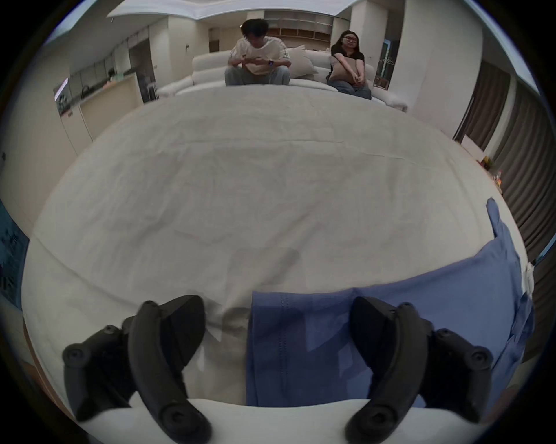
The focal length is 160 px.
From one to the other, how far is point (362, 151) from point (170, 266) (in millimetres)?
264

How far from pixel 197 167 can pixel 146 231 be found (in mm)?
91

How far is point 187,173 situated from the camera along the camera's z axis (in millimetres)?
163

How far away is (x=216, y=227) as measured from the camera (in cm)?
12.5

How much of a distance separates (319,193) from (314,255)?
2.41 inches

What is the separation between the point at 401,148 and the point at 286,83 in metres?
1.35

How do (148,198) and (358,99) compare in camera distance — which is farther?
(358,99)

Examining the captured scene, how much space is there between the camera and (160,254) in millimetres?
109

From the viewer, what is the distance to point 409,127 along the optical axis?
0.36 metres

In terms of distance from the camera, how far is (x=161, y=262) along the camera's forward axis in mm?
106

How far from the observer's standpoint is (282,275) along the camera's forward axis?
11.0cm

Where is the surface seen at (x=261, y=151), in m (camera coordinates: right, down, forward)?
(-0.020, -0.085, 0.185)

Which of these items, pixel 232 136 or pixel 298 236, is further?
pixel 232 136

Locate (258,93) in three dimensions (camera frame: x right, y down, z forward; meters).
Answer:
(-0.060, -0.395, 0.396)

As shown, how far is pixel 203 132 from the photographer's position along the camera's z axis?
0.722 ft

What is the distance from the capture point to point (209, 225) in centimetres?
12.6

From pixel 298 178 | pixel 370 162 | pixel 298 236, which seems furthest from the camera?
pixel 370 162

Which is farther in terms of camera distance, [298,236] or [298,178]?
[298,178]

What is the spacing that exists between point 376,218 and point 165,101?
2.798ft

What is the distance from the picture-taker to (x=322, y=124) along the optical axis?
0.814 ft

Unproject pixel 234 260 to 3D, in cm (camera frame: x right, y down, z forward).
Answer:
(-3.1, 2.7, 11.1)

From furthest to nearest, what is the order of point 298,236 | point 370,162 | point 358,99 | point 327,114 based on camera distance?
point 358,99
point 327,114
point 370,162
point 298,236

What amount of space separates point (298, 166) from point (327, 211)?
0.209 feet
